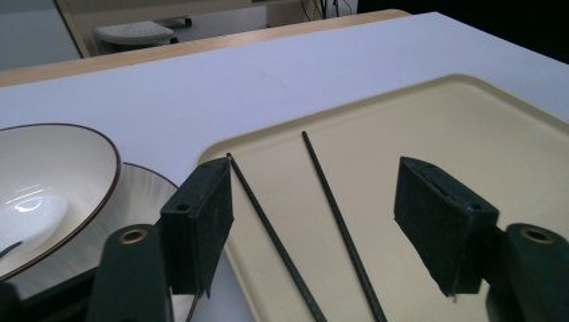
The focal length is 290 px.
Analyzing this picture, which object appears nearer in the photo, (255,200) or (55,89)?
(255,200)

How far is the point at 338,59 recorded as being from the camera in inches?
16.74

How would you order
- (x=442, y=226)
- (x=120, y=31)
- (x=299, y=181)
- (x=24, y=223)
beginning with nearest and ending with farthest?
(x=442, y=226), (x=24, y=223), (x=299, y=181), (x=120, y=31)

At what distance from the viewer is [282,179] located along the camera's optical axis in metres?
0.25

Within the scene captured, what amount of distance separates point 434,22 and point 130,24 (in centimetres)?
175.7

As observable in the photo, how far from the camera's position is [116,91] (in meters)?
0.34

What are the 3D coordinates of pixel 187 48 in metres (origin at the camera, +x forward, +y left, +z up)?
(0.468, 0.157, 0.181)

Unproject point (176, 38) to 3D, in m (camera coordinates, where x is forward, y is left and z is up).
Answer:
(1.789, 0.668, 0.760)

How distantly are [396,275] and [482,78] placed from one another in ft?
1.13

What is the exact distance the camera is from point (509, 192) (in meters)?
0.25

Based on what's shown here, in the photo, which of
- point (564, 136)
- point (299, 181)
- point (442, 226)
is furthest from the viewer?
point (564, 136)

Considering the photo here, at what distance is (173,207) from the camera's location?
2.78 inches

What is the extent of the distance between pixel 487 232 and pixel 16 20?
1471 mm

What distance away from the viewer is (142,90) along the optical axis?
1.133ft

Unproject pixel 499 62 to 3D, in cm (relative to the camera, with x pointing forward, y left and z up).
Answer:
(44.1, -32.8, 15.1)

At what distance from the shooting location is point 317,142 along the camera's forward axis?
0.29 m

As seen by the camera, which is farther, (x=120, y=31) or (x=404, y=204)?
(x=120, y=31)

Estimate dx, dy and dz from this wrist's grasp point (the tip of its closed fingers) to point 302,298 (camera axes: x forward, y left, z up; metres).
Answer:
(0.068, -0.002, -0.078)

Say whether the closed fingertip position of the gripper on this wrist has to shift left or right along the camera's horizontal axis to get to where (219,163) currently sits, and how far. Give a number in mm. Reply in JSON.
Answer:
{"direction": "left", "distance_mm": 31}

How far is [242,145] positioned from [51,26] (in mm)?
1261

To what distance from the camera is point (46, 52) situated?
112.0cm

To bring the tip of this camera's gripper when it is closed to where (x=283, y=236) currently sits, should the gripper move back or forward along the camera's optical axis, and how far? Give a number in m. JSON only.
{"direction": "forward", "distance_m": 0.098}

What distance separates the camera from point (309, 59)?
16.59 inches

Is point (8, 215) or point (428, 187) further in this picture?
point (8, 215)

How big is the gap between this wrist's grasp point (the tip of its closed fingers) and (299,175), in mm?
143

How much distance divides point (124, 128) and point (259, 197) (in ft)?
0.55

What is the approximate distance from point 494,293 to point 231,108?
0.30m
